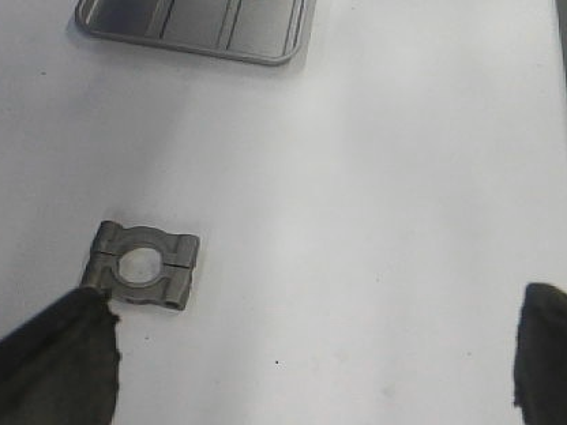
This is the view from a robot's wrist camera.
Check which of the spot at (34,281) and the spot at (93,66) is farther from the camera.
spot at (93,66)
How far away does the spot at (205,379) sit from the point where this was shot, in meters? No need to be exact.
0.33
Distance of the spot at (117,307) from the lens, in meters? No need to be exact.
0.35
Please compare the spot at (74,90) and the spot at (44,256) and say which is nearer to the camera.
spot at (44,256)
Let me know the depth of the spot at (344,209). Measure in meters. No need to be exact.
0.38
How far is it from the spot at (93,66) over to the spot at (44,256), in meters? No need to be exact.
0.13
